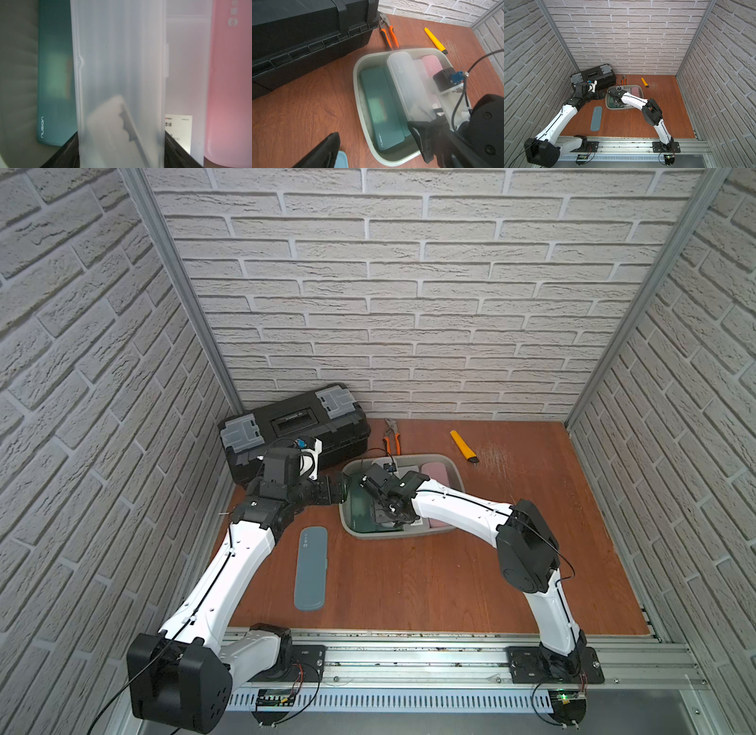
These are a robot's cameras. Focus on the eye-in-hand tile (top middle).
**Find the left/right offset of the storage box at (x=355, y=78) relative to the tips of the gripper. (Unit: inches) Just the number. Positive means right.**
-3.4

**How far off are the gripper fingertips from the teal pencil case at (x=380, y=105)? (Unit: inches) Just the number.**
7.9

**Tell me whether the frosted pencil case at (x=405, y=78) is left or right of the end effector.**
right

